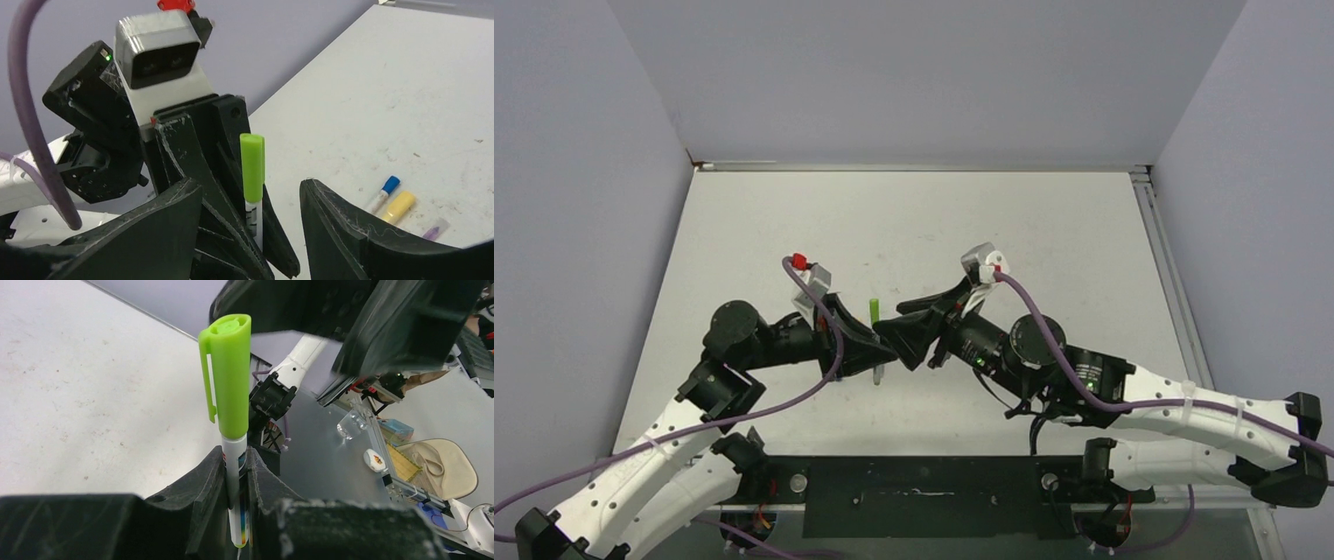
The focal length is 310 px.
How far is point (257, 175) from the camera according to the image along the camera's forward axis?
0.551 ft

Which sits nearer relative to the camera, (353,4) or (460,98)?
(460,98)

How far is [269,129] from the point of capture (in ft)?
2.37

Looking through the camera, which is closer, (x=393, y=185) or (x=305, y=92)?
(x=393, y=185)

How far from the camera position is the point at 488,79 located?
0.53m

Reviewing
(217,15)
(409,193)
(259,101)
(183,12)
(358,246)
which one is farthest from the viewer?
(259,101)

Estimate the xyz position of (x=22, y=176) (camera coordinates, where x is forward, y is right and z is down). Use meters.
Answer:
(0.327, -0.237, 0.039)

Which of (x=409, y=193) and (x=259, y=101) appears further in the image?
(x=259, y=101)

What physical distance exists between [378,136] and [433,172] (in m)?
0.12

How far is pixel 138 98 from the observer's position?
0.650 feet

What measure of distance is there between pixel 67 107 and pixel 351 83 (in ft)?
1.94

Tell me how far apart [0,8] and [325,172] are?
23.64 inches

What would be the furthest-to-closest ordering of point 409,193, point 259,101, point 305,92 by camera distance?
point 259,101
point 305,92
point 409,193

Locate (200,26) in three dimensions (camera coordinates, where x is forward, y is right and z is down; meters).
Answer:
(0.191, -0.029, -0.070)

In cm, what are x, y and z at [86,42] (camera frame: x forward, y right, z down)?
(56.3, -29.0, -17.7)

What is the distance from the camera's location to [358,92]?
0.66 metres

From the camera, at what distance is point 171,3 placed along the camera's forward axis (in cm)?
19.4

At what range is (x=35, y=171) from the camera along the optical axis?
0.32 m

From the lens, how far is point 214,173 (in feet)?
0.71

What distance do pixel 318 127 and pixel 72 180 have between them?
48.0cm

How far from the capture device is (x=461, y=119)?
19.99 inches

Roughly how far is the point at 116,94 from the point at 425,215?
441 mm

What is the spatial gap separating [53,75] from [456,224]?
0.70 metres
